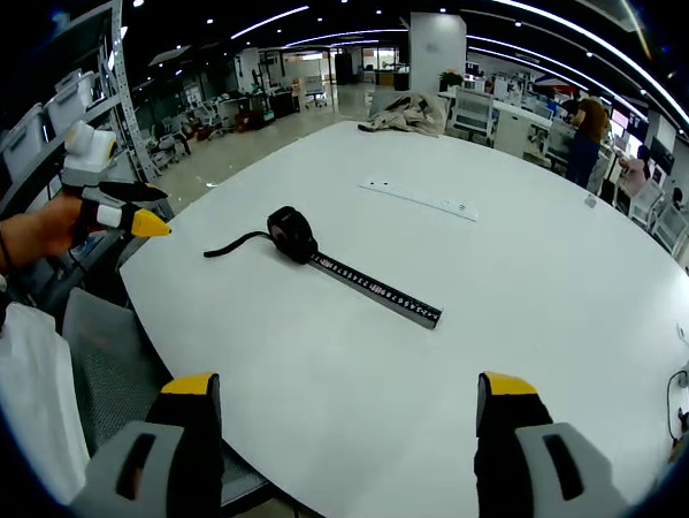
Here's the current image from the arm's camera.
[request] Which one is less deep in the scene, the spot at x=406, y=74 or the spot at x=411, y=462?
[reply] The spot at x=411, y=462 is closer to the camera.
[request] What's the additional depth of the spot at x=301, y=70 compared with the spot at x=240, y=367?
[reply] Approximately 4.20 m.
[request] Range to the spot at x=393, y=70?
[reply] Somewhere near 4.57 m.
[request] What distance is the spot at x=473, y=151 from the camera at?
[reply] It's roughly 0.78 m from the lens.
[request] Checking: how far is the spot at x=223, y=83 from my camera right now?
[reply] It's 4.19 m away.
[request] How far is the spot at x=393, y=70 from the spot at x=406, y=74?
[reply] Close to 0.33 m.
